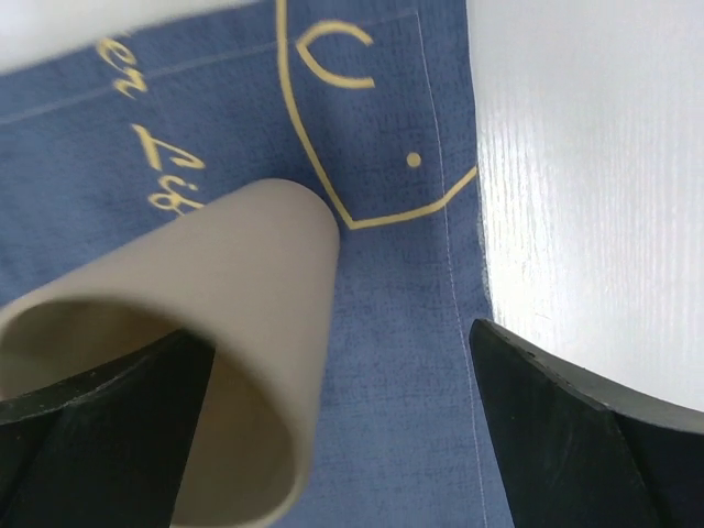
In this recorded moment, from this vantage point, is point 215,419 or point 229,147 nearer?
point 215,419

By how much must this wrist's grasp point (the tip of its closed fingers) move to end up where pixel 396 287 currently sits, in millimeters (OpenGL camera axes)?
(27, 10, -75)

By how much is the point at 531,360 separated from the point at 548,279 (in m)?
0.130

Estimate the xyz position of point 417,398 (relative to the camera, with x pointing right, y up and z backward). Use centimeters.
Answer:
(3.7, -7.4, -24.4)

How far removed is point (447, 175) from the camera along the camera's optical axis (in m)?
0.203

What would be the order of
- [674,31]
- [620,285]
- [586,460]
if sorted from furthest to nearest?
[620,285], [674,31], [586,460]

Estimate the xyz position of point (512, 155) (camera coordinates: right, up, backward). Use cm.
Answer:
(7.5, 5.3, -20.2)

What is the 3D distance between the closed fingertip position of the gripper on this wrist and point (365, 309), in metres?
0.081

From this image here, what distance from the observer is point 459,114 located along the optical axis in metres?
0.195

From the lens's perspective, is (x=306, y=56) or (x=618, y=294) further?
(x=618, y=294)

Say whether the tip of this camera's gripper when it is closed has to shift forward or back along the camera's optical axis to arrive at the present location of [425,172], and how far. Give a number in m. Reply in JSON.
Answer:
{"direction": "forward", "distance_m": 0.052}

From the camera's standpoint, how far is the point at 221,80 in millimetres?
196

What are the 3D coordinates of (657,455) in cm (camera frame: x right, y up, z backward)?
(4.3, -2.7, -6.1)

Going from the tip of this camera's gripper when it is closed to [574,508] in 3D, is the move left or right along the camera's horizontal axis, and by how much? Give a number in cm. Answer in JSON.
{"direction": "right", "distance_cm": 4.7}

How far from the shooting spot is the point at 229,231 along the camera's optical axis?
0.137 meters

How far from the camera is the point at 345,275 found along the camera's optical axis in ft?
0.737

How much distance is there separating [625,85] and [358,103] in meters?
0.119

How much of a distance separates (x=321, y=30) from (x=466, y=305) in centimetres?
14.8

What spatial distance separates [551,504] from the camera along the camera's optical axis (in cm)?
9.2

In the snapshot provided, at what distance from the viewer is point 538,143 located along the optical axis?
0.200 meters

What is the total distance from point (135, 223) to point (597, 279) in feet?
0.788

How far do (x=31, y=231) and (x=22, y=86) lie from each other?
0.240 ft

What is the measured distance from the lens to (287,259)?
0.465 ft

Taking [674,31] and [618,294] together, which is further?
[618,294]

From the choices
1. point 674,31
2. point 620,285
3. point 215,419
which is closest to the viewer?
point 215,419

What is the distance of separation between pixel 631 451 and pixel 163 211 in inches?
8.54

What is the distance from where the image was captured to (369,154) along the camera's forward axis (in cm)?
20.1
